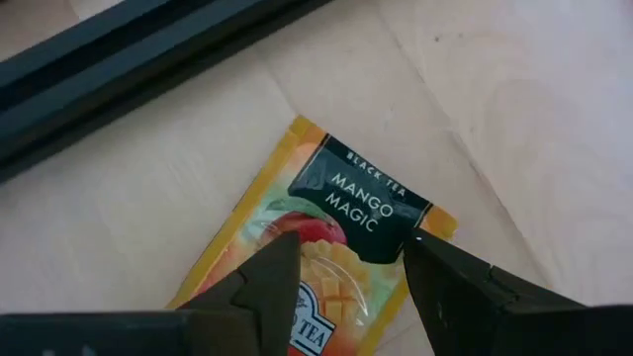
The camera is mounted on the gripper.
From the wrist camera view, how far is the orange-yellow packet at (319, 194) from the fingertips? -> 1.8 centimetres, roughly.
